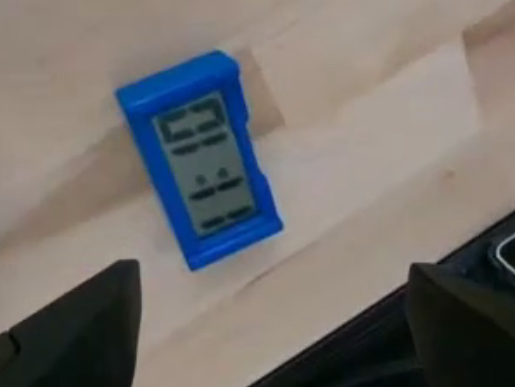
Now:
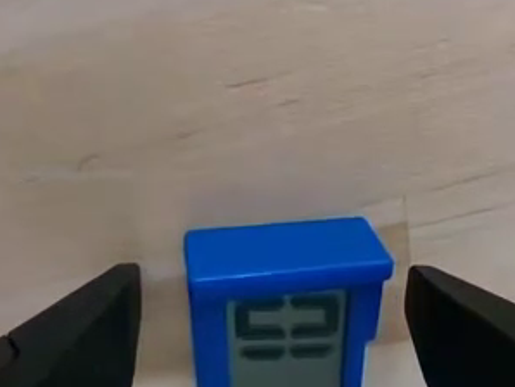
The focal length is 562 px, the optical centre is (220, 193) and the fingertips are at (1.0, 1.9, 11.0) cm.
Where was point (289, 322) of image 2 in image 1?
[194, 124]
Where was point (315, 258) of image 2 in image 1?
[193, 75]
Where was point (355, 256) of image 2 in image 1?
[215, 67]
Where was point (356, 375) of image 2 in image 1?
[248, 145]
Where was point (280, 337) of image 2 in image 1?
[192, 136]
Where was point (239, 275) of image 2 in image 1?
[152, 97]
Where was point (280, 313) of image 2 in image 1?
[186, 119]
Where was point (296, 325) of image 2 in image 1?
[199, 125]
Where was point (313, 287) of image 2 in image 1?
[199, 94]
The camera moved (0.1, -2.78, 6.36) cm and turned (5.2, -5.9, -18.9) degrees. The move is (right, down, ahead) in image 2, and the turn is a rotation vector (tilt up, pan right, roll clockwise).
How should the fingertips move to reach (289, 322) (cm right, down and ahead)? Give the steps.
In image 1: (194, 124)
Lens distortion: small
Corrected for the turn = (194, 124) rotated by (-5.2, 5.9, 18.9) degrees = (266, 179)
Disparity in y = 179 − 322 = -143 px
Pixels from centre = 179 − 193 = -14 px
Depth = (focal length × move down − pixels from centre × move ahead) ÷ disparity = (562 × (-2.78) − (-14) × 6.36) ÷ (-143) = (-1562.36 − (-89.04)) ÷ (-143) = -1473.32 ÷ (-143) = 10.3 cm
Right of the camera = (x − centre x) × depth ÷ focal length = (289 − 220) × 10.3 ÷ 562 = 1.3 cm
Down from the camera = (y − centre y) × depth ÷ focal length = (322 − 193) × 10.3 ÷ 562 = 2.4 cm
From the fingertips = (right, down, depth) − fingertips = (1.3, 2.4, 10.3) − (1.0, 1.9, 11.0) = (0.3, 0.5, -0.7) cm
Would closing now pinch that exact spot? yes
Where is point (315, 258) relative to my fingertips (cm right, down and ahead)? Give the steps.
In image 1: (193, 75)
Lens distortion: small
Corrected for the turn = (193, 75) rotated by (-5.2, 5.9, 18.9) degrees = (281, 133)
Disparity in y = 133 − 258 = -125 px
Pixels from centre = 133 − 193 = -60 px
Depth = (focal length × move down − pixels from centre × move ahead) ÷ disparity = (562 × (-2.78) − (-60) × 6.36) ÷ (-125) = (-1562.36 − (-381.6)) ÷ (-125) = -1180.76 ÷ (-125) = 9.4 cm
Right of the camera = (x − centre x) × depth ÷ focal length = (315 − 220) × 9.4 ÷ 562 = 1.6 cm
Down from the camera = (y − centre y) × depth ÷ focal length = (258 − 193) × 9.4 ÷ 562 = 1.1 cm
From the fingertips = (right, down, depth) − fingertips = (1.6, 1.1, 9.4) − (1.0, 1.9, 11.0) = (0.6, -0.8, -1.6) cm
Would closing now pinch that exact spot? maybe
